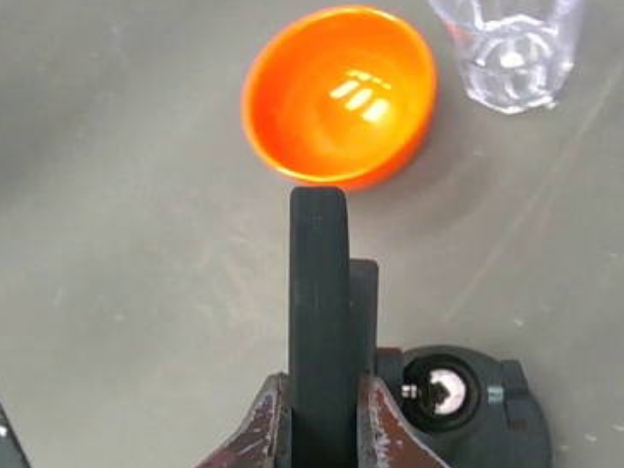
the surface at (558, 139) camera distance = 0.400 meters.
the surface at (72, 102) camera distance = 0.534 meters.
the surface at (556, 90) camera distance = 0.404 meters.
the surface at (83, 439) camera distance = 0.430 meters.
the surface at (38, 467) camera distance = 0.433 meters.
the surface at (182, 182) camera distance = 0.475 meters.
